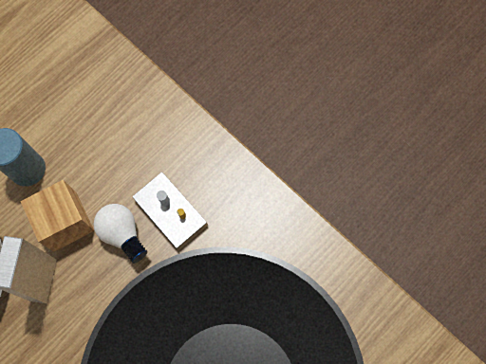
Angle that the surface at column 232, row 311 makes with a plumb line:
33 deg
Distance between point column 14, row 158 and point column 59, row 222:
6.5 centimetres
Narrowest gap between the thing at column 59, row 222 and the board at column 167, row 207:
4.4 centimetres
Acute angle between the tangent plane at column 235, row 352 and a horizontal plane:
0 deg
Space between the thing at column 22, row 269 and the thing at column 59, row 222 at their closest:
0.7 centimetres
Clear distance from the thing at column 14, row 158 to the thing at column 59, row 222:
2.6 centimetres
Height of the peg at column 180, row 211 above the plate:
1.3 centimetres
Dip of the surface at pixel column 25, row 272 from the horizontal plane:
90 deg
